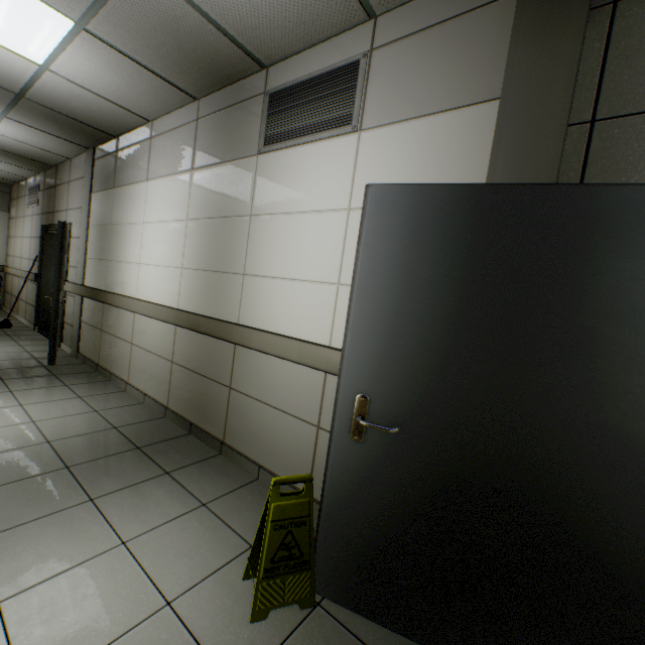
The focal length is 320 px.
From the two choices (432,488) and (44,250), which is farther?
(44,250)

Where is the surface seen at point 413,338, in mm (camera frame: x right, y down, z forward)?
(403, 69, 1425)

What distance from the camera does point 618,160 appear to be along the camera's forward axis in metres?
1.34

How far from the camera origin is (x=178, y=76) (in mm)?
2891

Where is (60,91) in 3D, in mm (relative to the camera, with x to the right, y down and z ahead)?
(-2777, -2456, 3424)

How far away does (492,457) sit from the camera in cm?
132

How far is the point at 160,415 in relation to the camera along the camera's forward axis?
3.50 m

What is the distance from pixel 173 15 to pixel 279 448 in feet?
10.4

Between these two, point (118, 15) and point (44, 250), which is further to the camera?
point (44, 250)

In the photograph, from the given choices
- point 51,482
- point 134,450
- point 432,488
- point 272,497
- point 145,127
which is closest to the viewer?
point 432,488

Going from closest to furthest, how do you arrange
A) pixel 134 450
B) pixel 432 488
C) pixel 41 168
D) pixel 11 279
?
pixel 432 488 < pixel 134 450 < pixel 41 168 < pixel 11 279

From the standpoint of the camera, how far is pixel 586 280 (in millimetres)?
1196

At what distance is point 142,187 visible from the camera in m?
3.97

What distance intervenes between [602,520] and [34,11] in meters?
4.51

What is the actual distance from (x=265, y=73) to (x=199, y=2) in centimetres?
66

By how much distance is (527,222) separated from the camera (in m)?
1.26

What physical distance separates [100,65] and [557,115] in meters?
3.64

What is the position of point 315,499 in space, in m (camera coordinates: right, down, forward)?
(-0.05, 1.24, 2.25)

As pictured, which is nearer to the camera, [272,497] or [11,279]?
[272,497]

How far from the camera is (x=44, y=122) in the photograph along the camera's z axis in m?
4.26

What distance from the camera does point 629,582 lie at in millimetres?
1169

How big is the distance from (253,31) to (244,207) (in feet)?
3.89

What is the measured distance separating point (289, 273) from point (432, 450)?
5.18ft
